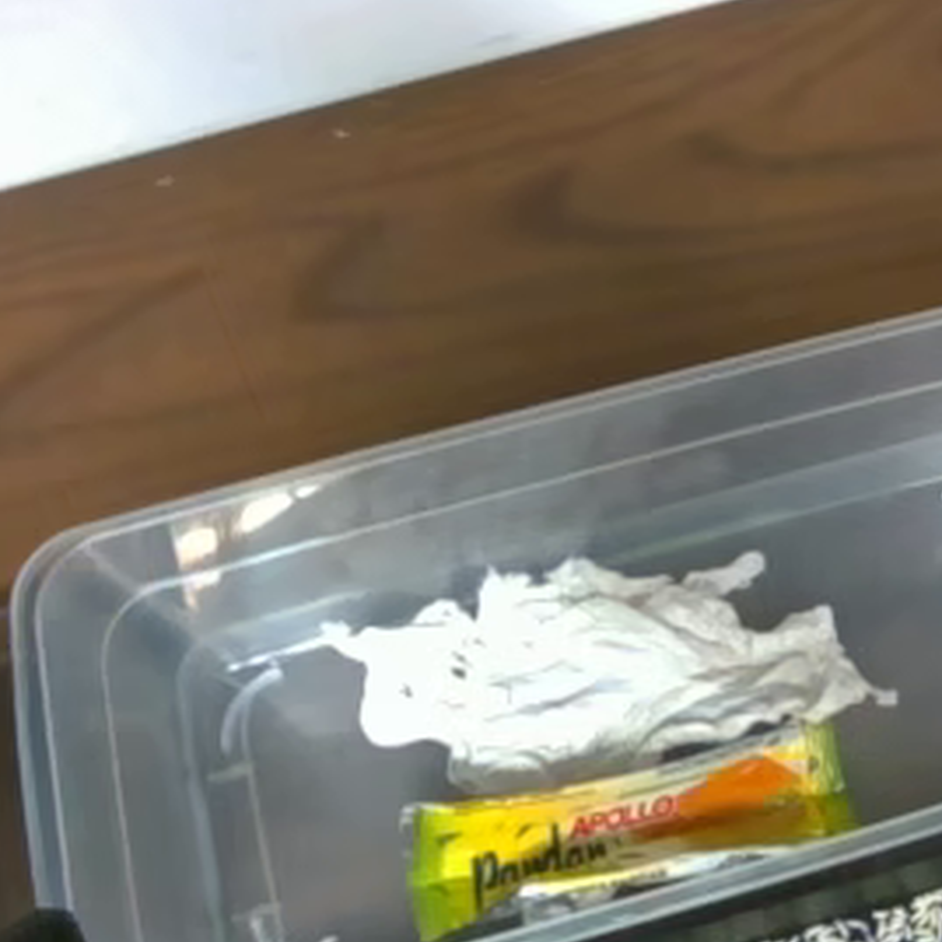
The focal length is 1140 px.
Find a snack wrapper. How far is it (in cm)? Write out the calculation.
Location: (548, 852)
Endpoints: (411, 876), (837, 773)
Apparent size = √((837 - 411)² + (876 - 773)²) = 438 px
Physical size ≈ 13.4 cm
Depth = focal length · physical size / apparent size = 1140 · 13.4 / 438 = 34.9 cm
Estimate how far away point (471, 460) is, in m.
0.316
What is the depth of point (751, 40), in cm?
49.2
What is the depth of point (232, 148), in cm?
46.4
